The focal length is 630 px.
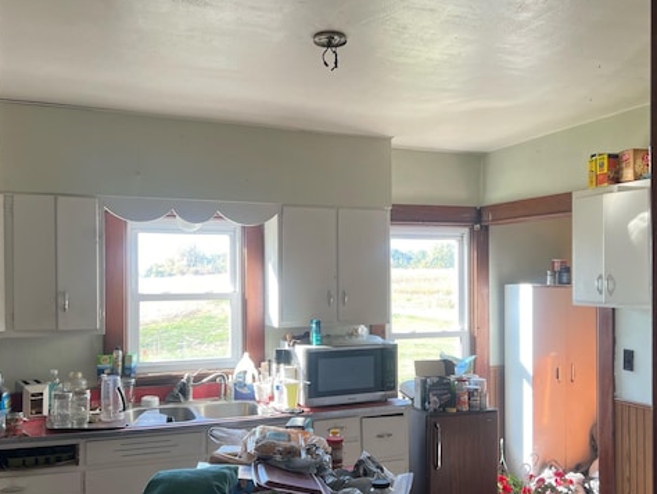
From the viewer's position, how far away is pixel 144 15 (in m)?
2.32

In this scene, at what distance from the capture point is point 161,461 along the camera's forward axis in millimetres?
3270

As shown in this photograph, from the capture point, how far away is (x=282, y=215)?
3952mm

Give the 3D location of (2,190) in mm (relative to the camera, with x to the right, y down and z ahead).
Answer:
(-1761, -299, 3456)

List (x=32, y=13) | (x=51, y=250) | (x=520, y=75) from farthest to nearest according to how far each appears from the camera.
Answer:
(x=51, y=250) → (x=520, y=75) → (x=32, y=13)

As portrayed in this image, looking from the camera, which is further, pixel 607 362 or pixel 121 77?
pixel 607 362

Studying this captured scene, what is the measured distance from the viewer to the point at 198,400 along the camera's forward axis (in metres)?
3.94

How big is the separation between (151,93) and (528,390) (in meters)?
3.23

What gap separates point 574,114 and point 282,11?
6.99 ft

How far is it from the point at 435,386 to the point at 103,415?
1995 millimetres

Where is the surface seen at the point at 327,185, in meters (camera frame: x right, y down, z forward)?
(0.00, -0.40, 4.11)

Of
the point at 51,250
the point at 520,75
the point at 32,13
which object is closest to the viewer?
the point at 32,13

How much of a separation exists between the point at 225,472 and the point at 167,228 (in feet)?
8.25

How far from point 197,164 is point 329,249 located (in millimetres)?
968

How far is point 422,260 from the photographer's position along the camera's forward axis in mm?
4859

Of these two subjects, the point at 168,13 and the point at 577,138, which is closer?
the point at 168,13

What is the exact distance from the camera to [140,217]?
3684mm

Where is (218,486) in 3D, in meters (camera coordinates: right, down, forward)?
(-0.30, 0.65, 1.67)

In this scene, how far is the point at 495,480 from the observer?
3916mm

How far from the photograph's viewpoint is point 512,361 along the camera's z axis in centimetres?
469

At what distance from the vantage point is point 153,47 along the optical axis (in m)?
2.64

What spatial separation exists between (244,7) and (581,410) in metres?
3.80
